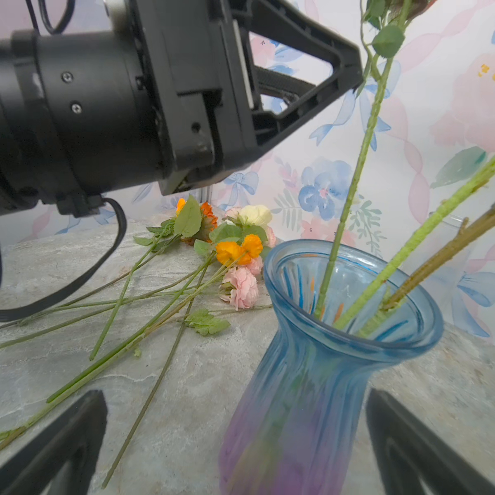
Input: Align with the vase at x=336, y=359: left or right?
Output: right
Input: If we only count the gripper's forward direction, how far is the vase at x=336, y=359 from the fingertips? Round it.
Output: around 4cm
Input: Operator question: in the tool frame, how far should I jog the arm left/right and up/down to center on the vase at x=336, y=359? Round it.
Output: right 5cm / down 2cm
